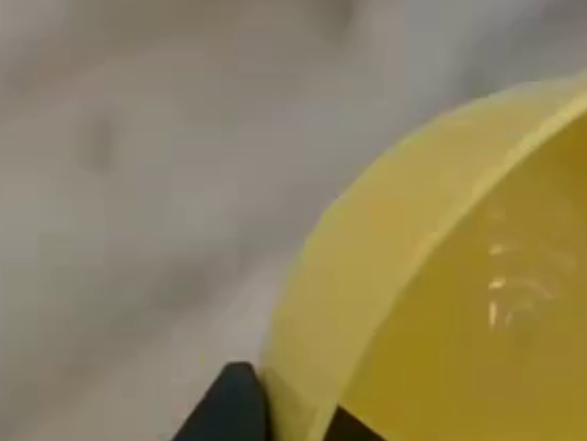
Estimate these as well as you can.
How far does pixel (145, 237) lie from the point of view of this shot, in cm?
around 25.8 cm
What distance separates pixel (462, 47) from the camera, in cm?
around 37.4 cm
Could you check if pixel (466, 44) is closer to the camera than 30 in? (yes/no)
yes
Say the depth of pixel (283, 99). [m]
around 0.308 m
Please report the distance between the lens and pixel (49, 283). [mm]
around 235 mm
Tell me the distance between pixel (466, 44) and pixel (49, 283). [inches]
around 10.0 in
